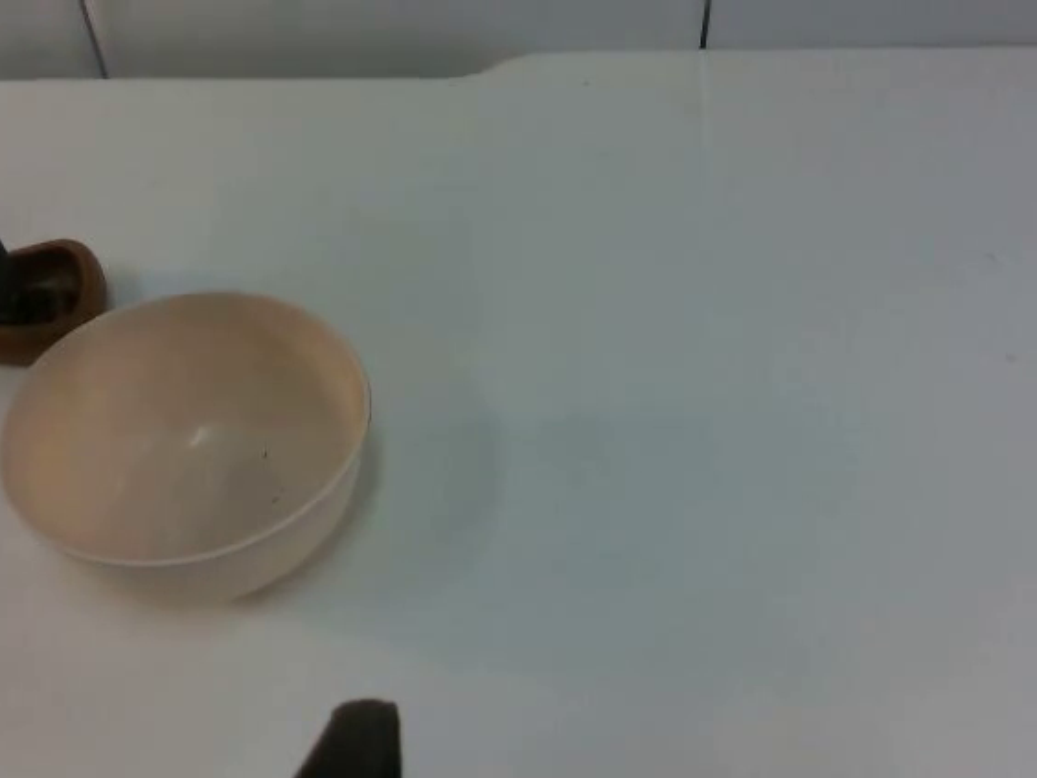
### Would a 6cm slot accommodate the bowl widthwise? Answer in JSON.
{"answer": false}

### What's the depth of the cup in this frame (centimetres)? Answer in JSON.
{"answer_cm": 57.0}

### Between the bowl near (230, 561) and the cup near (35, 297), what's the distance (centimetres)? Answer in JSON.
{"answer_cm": 24.2}

